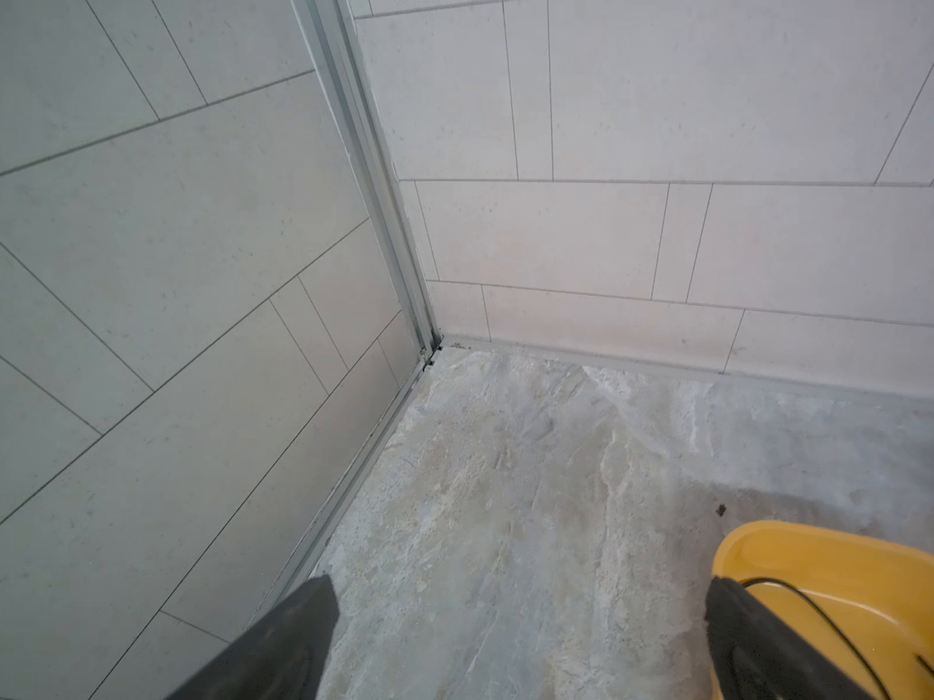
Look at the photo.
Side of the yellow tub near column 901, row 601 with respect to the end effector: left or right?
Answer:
Right
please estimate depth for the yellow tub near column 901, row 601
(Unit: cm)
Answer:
Roughly 26.2 cm
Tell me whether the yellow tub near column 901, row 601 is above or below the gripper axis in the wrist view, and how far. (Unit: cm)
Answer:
Down by 15.8 cm
